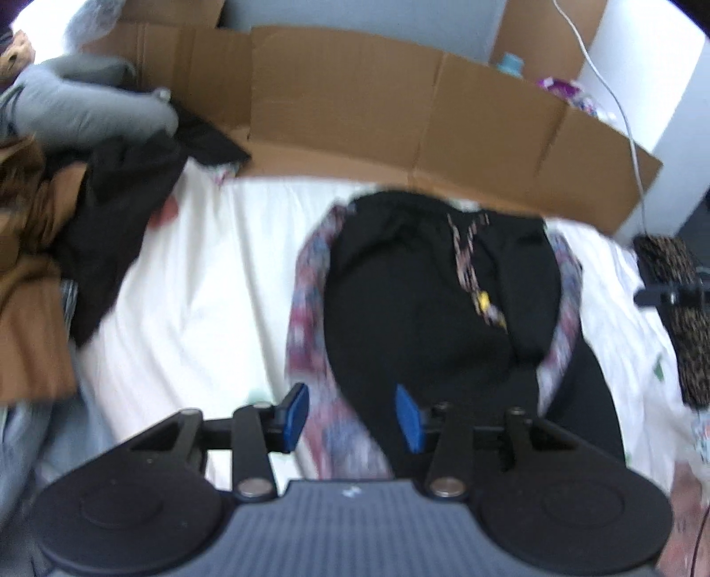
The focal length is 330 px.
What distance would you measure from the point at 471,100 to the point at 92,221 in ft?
1.677

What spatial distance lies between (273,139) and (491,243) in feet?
1.325

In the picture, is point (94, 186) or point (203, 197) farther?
point (203, 197)

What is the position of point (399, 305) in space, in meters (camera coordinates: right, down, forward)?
(0.042, -0.006, 0.302)

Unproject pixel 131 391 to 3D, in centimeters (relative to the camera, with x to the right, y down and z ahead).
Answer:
(-18.6, 6.6, 21.9)

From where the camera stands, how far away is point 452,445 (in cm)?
7.4

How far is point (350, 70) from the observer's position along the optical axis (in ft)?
1.284

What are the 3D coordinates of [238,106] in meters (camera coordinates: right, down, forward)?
(-0.199, -0.353, 0.454)

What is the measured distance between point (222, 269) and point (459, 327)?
238mm

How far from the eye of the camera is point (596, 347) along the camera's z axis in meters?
0.334

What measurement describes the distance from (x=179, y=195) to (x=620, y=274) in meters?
0.660

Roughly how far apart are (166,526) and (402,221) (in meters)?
0.340

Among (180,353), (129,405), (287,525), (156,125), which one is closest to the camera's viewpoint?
(287,525)

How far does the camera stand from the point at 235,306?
28.5cm

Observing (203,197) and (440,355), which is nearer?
(440,355)

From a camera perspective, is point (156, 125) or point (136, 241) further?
point (156, 125)

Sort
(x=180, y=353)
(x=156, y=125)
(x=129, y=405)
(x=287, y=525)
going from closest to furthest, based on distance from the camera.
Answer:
(x=287, y=525) < (x=129, y=405) < (x=180, y=353) < (x=156, y=125)

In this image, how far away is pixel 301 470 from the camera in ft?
0.720

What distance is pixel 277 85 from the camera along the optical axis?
0.421 metres

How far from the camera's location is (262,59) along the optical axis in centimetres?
38.2

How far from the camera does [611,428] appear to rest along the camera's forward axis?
0.244m

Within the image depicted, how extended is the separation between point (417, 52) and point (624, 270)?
49.9 cm

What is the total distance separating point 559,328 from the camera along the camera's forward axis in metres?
0.258
